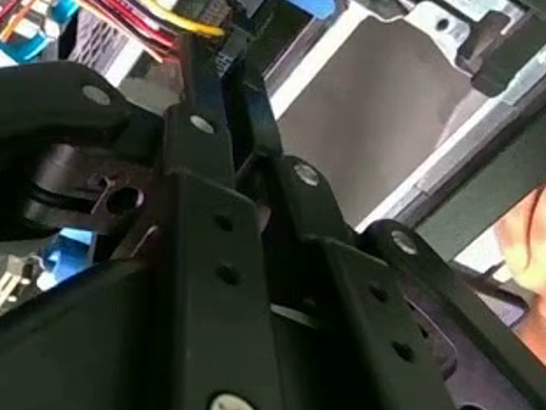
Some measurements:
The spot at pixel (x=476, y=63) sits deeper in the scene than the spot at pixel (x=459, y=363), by 5.6 centimetres.
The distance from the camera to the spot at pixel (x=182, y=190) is 9.5 centimetres.
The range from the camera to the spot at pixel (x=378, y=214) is 20.2 centimetres.
